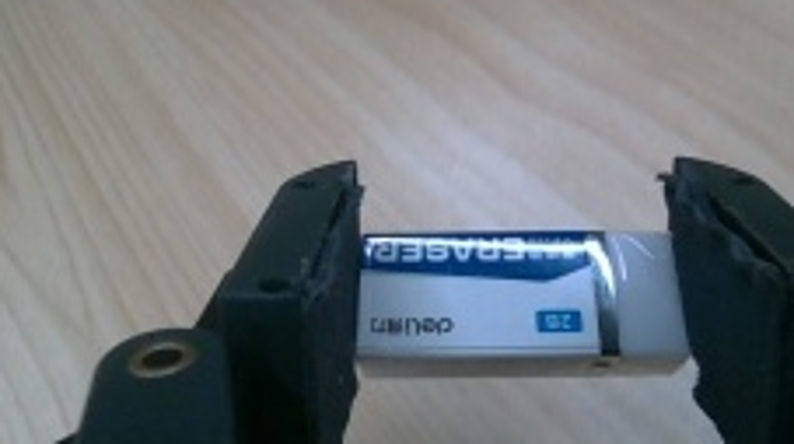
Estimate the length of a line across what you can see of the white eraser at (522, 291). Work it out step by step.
Real size: about 1.8 cm
Edges: (522, 232), (522, 375)
Size in pixels = 375 - 232 = 143 px
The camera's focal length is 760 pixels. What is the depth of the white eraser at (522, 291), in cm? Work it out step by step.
Depth = focal length * real size / size in pixels = 760 * 1.8 / 143 = 9.6 cm
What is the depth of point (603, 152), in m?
0.176
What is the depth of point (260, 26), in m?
0.201
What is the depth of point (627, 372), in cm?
9.5
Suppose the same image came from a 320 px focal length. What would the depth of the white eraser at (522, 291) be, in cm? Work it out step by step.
Depth = focal length * real size / size in pixels = 320 * 1.8 / 143 = 4.0 cm
